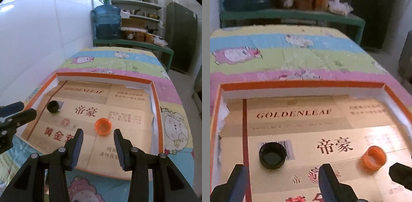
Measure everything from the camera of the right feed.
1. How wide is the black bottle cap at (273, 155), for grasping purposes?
approx. 1.2 inches
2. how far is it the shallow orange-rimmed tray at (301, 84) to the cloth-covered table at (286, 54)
approx. 6.9 inches
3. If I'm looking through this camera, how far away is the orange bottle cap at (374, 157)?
approx. 8.3 inches
